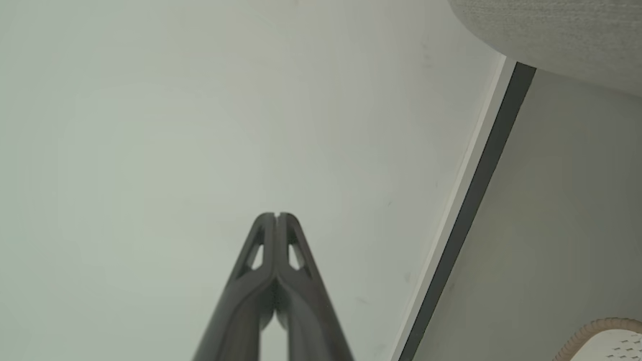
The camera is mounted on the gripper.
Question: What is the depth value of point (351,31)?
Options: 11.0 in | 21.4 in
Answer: 21.4 in

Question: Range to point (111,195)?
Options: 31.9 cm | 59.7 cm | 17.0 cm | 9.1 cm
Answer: 59.7 cm

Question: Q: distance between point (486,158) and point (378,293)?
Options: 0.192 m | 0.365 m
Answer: 0.365 m

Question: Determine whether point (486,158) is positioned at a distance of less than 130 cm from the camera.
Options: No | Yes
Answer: Yes

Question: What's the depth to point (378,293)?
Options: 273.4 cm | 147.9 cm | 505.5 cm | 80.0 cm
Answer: 80.0 cm

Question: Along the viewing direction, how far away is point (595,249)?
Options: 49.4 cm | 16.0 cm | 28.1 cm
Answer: 49.4 cm

